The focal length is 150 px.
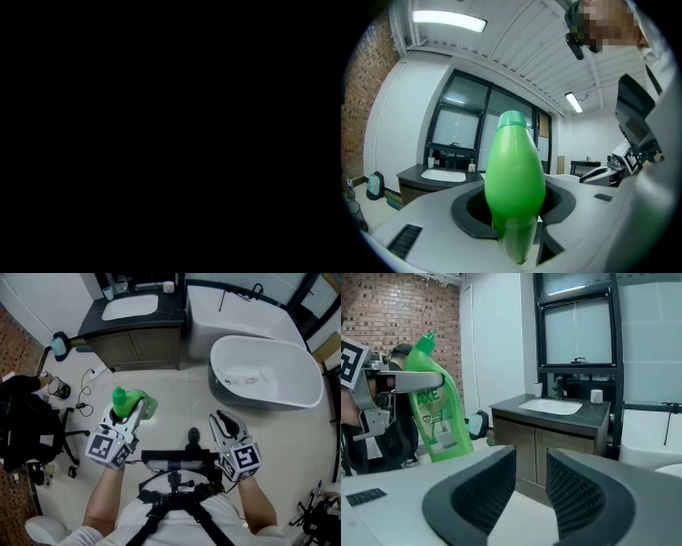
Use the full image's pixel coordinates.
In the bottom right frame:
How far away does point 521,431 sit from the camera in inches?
40.69

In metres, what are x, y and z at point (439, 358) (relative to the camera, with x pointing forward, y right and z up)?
(2.205, -1.123, 0.738)

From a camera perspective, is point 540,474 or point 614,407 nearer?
point 540,474

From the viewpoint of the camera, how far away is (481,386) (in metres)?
2.236

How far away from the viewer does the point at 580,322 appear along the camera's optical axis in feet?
4.446

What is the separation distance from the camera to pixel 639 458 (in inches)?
28.03

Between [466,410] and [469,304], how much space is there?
1.728 metres

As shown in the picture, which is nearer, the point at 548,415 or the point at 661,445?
the point at 548,415

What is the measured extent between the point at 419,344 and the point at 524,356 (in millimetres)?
1466

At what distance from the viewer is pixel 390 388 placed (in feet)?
0.697

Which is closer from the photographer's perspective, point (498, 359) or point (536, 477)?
point (536, 477)

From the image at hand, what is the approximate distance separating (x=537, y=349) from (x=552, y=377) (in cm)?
39.4

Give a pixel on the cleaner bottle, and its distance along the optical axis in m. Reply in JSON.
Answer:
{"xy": [435, 403], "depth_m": 0.258}

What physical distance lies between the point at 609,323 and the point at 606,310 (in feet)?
0.474

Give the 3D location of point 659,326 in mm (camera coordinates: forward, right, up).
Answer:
(889, 1343, 691)

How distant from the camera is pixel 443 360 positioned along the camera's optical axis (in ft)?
7.417

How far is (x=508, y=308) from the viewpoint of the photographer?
1.537m

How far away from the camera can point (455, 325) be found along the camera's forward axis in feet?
7.365
